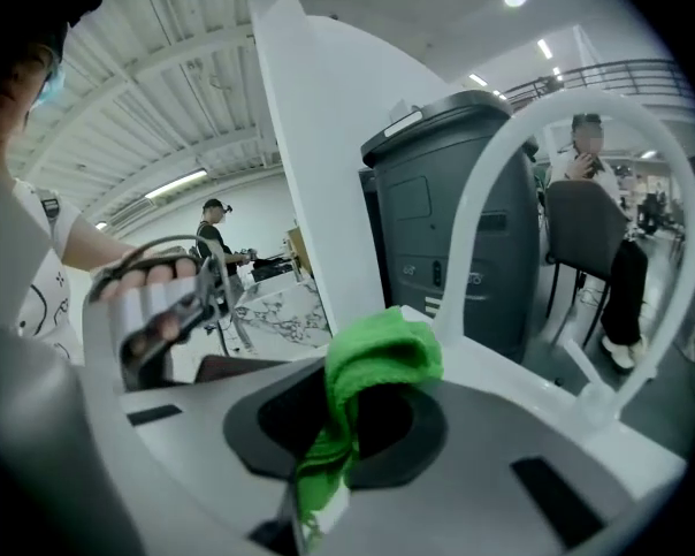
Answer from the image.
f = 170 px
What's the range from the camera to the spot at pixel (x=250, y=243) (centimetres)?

320.5cm.

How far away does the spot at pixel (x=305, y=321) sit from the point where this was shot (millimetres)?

951mm.

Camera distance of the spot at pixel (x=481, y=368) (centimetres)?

25.2cm.

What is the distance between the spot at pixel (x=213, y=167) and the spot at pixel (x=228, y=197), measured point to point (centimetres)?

66.6cm.

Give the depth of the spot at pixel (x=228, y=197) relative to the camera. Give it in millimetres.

2897mm.

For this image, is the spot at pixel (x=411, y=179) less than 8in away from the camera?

No.

